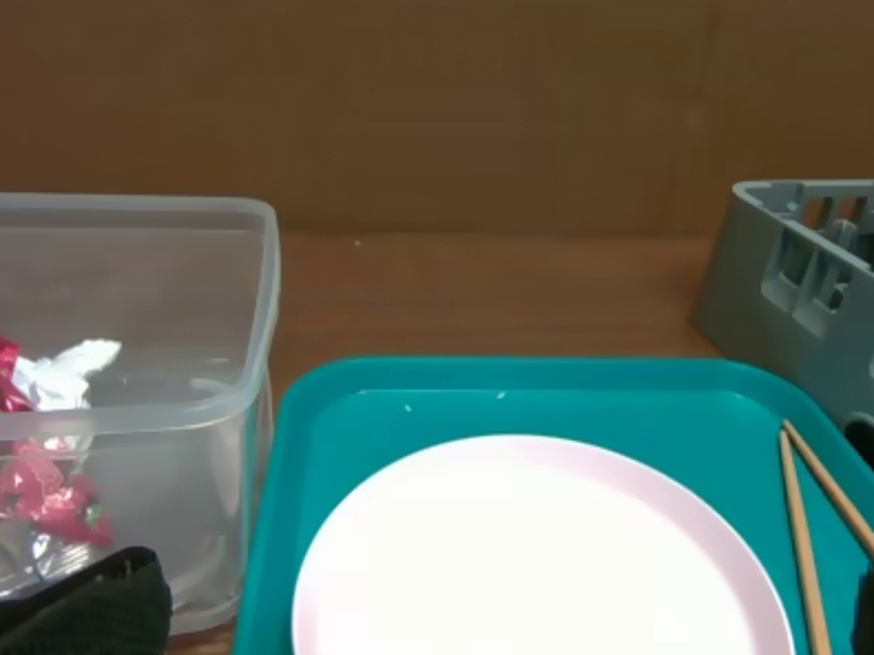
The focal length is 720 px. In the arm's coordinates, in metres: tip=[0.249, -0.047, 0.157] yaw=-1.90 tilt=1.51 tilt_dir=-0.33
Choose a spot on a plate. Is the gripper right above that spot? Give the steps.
Plate: pixel (536, 594)
Where the gripper would land: below the image
Offset right in the image ≈ 0.027 m
Offset up in the image ≈ 0.136 m
Image right, in the arm's axes = (cos(yaw), sin(yaw)) = (cos(-1.90), sin(-1.90)) = (-0.323, -0.946)
Image up, in the arm's axes = (-sin(yaw), cos(yaw)) = (0.946, -0.323)
Move = offset right × image right + offset up × image up = 0.027 × (-0.323, -0.946) + 0.136 × (0.946, -0.323) = (0.120, -0.069) m
Target = tip + move = (0.249, -0.047) + (0.120, -0.069) = (0.369, -0.116) m
Distance to move = √(0.120² + (-0.069)²) = 0.138 m
Lined up (within 0.02 m)? 0.138 ≥ 0.02, so no
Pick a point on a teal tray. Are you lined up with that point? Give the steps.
Teal tray: pixel (687, 412)
Where the gripper would land: below the image
Offset right in the image ≈ 0.119 m
Offset up in the image ≈ 0.279 m
Image right, in the arm's axes = (cos(yaw), sin(yaw)) = (cos(-1.90), sin(-1.90)) = (-0.323, -0.946)
Image up, in the arm's axes = (-sin(yaw), cos(yaw)) = (0.946, -0.323)
Move = offset right × image right + offset up × image up = 0.119 × (-0.323, -0.946) + 0.279 × (0.946, -0.323) = (0.225, -0.203) m
Target = tip + move = (0.249, -0.047) + (0.225, -0.203) = (0.474, -0.250) m
Distance to move = √(0.225² + (-0.203)²) = 0.303 m
Lined up (within 0.02 m)? 0.303 ≥ 0.02, so no
